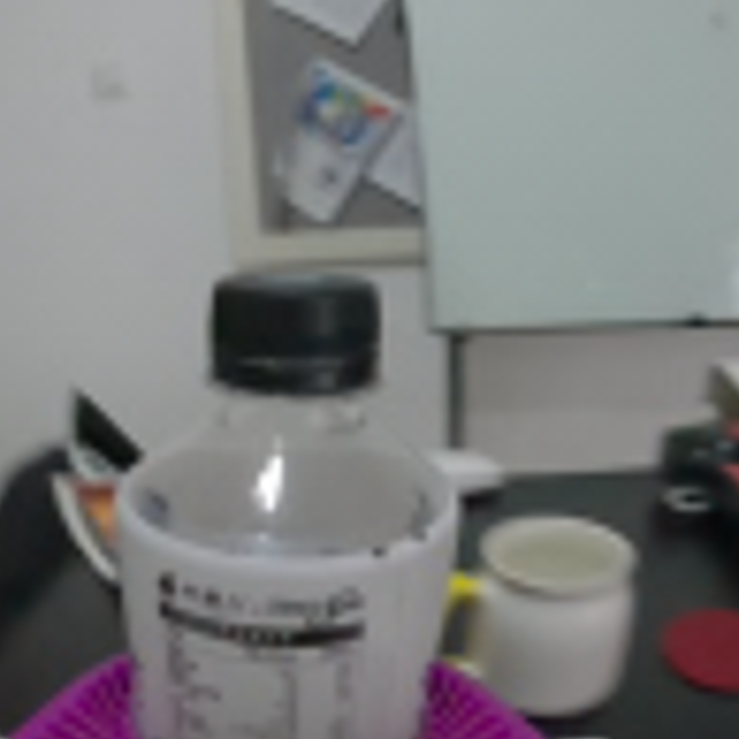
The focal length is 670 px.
Query: Check whether the surface at (x=506, y=26) lies at a greater depth than the surface at (x=689, y=346). True or false?
Result: False.
Query: Which one is more distant from the lens: the surface at (x=460, y=422) or the surface at (x=186, y=262)?
Result: surface at (x=186, y=262)
Query: How far away does the surface at (x=79, y=217) sit from the point where this was shot in m? Just the number.
Result: 1.361
Query: What depth would a depth sensor at the camera report for the surface at (x=666, y=209) in m? Just the number.
Result: 0.910
Query: What is the depth value of the surface at (x=598, y=3) in m? Just the number.
Result: 0.888
